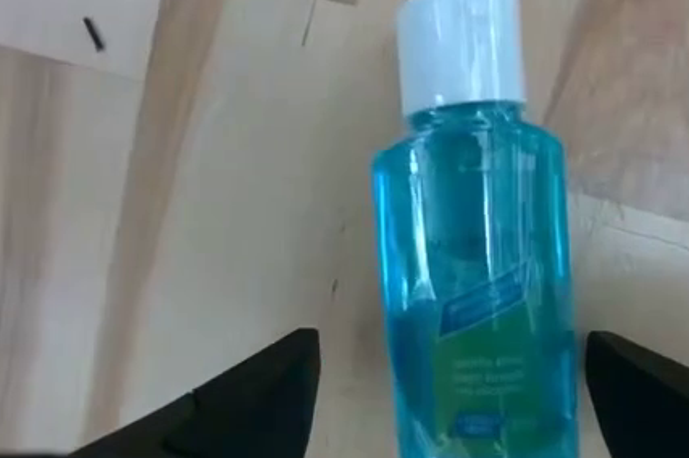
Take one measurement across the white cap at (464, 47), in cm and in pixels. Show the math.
Actual size ~ 2.1 cm
Opposite edges: (399, 52), (520, 43)
Size in the image = sqrt((520 - 399)**2 + (52 - 43)**2) = 121 px
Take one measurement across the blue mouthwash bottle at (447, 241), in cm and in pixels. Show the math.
Actual size ~ 3.4 cm
Opposite edges: (377, 246), (568, 235)
Size in the image = sqrt((568 - 377)**2 + (246 - 235)**2) = 191 px
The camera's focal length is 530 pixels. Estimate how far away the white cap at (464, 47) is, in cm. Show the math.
Distance from the camera = focal length * actual size / size in the image = 530 * 2.1 / 121 = 9.2 cm
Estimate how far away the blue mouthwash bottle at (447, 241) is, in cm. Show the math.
Distance from the camera = focal length * actual size / size in the image = 530 * 3.4 / 191 = 9.4 cm
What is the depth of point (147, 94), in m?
0.116
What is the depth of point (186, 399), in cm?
7.3
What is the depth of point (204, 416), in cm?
6.7
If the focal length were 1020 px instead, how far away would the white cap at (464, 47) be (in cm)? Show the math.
Distance from the camera = focal length * actual size / size in the image = 1020 * 2.1 / 121 = 17.7 cm
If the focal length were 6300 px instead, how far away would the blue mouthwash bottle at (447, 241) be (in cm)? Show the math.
Distance from the camera = focal length * actual size / size in the image = 6300 * 3.4 / 191 = 112.1 cm
